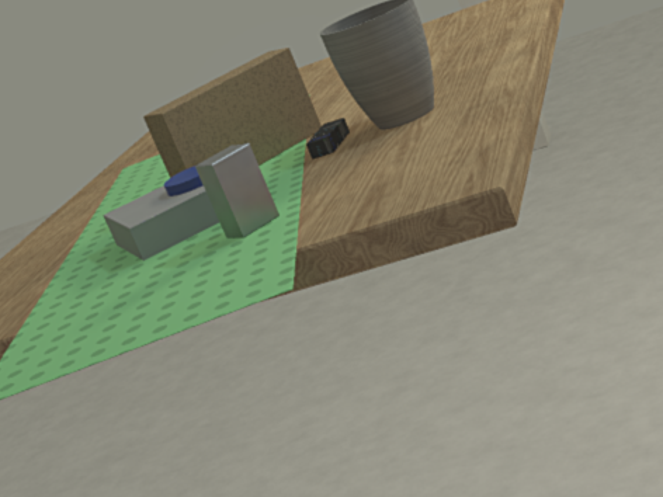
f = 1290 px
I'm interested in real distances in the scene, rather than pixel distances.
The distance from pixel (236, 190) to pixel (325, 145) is 0.170 m.
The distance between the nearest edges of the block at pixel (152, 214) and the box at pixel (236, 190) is 0.045 m.
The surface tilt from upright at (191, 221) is 0 degrees.
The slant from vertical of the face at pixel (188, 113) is 0 degrees.
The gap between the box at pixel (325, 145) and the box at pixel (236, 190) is 0.132 m.
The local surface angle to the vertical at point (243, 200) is 0 degrees.
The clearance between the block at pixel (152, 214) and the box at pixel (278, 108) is 0.011 m.
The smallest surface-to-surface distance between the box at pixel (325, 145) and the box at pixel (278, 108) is 0.043 m.
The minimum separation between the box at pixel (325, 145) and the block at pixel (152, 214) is 0.069 m.
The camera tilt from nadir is 74 degrees.
